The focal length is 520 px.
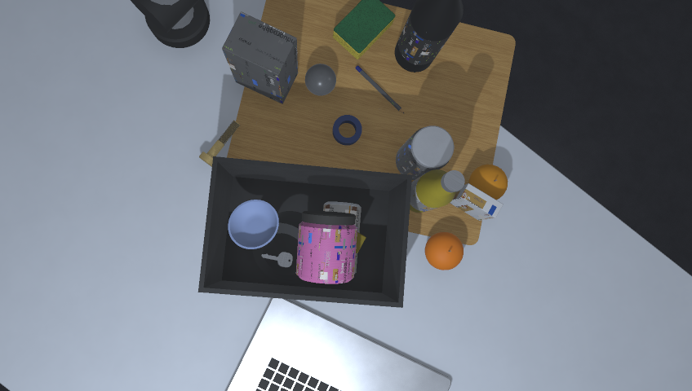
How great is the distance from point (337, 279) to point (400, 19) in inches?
21.01

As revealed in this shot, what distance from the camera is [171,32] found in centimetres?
92.6

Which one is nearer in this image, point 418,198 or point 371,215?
point 418,198

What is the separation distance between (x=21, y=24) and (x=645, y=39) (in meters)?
1.828

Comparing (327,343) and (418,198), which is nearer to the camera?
(418,198)

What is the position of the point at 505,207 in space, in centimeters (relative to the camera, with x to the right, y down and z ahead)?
(29.9, 2.2, 97.9)

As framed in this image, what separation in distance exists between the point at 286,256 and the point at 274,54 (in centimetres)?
32.6

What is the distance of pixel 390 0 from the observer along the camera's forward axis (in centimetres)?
172.4

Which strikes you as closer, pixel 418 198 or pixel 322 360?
pixel 418 198

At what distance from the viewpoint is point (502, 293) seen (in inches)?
37.86

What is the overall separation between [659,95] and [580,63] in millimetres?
294

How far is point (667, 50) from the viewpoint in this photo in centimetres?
178.4

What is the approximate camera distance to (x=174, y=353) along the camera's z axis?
0.906 metres

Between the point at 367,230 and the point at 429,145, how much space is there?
21.1 centimetres

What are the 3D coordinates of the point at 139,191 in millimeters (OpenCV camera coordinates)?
(-367, -7, 929)

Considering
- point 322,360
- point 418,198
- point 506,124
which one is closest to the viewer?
point 418,198

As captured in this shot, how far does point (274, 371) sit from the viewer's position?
0.905m

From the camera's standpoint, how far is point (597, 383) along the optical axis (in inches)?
37.76

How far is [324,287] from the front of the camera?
0.933m

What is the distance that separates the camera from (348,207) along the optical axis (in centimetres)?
88.5

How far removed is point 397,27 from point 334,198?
1.151ft

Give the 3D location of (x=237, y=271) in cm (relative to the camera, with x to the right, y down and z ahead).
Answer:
(-19.1, 13.5, 92.3)

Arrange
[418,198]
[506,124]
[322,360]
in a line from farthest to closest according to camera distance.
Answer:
[506,124]
[322,360]
[418,198]
